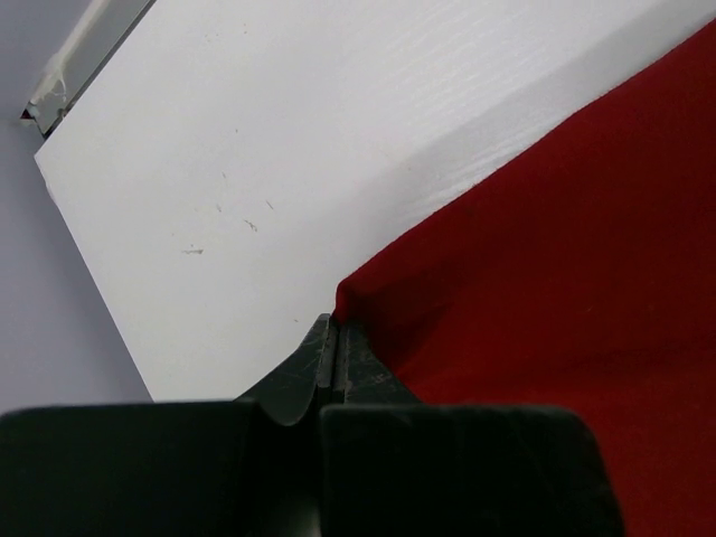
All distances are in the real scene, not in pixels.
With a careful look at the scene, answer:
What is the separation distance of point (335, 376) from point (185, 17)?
0.779ft

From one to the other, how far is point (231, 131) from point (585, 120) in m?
0.18

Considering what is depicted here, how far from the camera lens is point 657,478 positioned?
17.2cm

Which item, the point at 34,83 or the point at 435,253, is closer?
the point at 435,253

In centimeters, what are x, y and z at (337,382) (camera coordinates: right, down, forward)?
(-0.5, 2.2, 8.9)

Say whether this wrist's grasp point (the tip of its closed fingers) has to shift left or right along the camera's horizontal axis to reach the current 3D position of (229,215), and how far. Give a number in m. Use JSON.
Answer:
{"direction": "left", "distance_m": 0.072}

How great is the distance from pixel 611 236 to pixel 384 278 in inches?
3.31

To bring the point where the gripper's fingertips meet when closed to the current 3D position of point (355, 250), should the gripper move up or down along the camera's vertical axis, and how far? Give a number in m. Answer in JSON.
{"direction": "up", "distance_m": 0.029}

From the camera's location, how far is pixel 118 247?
0.32m

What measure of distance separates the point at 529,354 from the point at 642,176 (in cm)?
7.8

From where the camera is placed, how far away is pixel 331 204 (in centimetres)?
22.5

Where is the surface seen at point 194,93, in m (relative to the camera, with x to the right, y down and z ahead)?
(-0.096, -0.104, 0.250)

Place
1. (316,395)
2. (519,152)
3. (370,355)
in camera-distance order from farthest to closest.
(519,152)
(370,355)
(316,395)

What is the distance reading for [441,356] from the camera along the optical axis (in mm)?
190

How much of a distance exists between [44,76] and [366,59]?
0.919 feet

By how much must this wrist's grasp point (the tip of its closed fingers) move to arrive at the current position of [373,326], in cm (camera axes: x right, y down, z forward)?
(1.1, 0.5, 3.0)

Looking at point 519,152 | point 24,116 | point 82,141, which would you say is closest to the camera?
point 519,152

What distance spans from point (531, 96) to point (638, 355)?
0.11 metres

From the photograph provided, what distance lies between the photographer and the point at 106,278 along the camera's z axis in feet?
1.12

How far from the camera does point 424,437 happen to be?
3.2cm

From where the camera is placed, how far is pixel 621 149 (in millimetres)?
146

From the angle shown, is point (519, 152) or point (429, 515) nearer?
point (429, 515)

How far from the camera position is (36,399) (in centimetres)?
31.9

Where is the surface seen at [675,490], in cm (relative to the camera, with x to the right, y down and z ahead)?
(12.3, 8.5, 17.0)

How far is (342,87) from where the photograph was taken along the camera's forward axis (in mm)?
205

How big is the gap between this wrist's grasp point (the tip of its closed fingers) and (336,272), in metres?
0.09

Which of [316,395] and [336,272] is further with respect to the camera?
[336,272]
